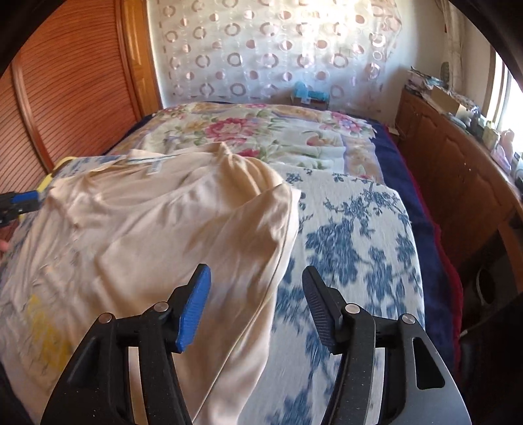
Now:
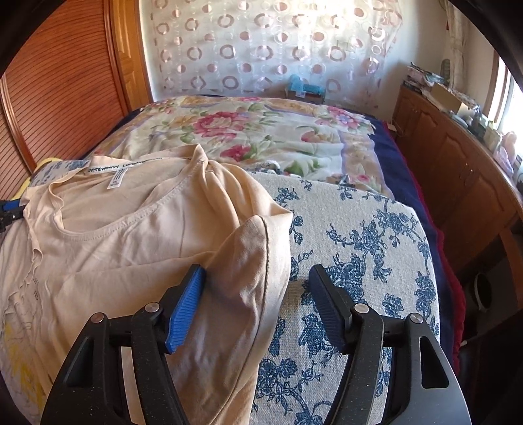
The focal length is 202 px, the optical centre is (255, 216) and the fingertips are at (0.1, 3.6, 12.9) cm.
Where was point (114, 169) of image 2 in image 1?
[151, 160]
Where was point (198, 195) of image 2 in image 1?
[227, 178]
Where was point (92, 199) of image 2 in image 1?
[132, 184]
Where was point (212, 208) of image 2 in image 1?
[238, 186]
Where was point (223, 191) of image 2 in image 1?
[246, 174]
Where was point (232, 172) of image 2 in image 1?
[252, 162]
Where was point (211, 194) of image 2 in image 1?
[237, 176]
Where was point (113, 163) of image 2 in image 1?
[150, 156]
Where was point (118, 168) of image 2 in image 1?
[154, 160]
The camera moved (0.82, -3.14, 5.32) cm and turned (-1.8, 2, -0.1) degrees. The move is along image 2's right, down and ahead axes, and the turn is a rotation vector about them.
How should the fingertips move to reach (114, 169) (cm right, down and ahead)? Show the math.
Match in image 1: (151, 160)
Lens distortion: too large to triangulate
Depth by eye: about 18.9 cm
Right of the camera: about -16.5 cm
Down from the camera: about -5.5 cm
Offset = (right, down, depth) - fingertips = (-16.5, -5.5, 18.9) - (0.1, 3.6, 12.9) = (-16.6, -9.1, 6.0) cm
If I closed now, would that point be between the fingertips? no
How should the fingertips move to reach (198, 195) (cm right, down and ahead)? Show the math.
Match in image 1: (227, 178)
Lens distortion: small
Without the rotation = (227, 178) rotated by (1.8, -2, 0.1) degrees = (220, 171)
Shift in y = 171 - 195 = -24 px
Pixels from centre = 171 - 216 = -45 px
Depth = (focal length * move down - pixels from centre * move ahead) / shift = (202 * (-3.14) - (-45) * 5.32) / (-24) = (-634.28 - (-239.4)) / (-24) = -394.88 / (-24) = 16.5 cm
Right of the camera: about -4.8 cm
Down from the camera: about -1.8 cm
Offset = (right, down, depth) - fingertips = (-4.8, -1.8, 16.5) - (0.1, 3.6, 12.9) = (-4.9, -5.4, 3.6) cm
If I closed now, would that point be between the fingertips? no
